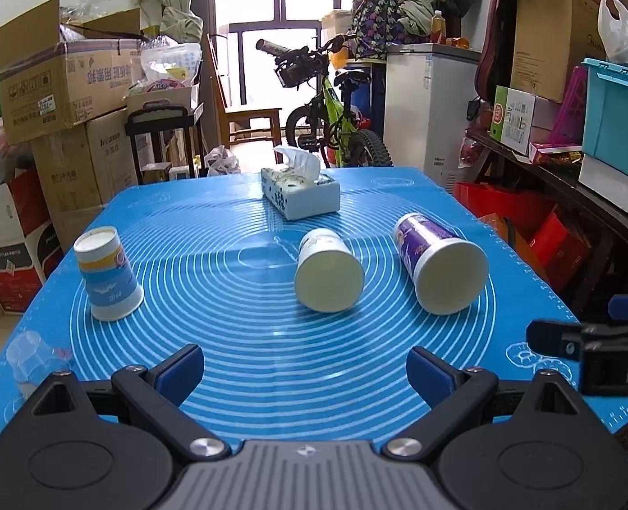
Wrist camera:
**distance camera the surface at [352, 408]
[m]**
Approximately 0.233 m.

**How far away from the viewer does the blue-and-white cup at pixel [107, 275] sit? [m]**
Approximately 0.292 m.

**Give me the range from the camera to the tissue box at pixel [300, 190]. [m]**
Approximately 0.479 m.

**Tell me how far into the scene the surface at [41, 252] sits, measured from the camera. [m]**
Approximately 0.820 m.

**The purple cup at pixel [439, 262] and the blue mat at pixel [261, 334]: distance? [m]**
Approximately 0.177 m.

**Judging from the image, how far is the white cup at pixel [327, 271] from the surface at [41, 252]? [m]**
Approximately 1.026 m.

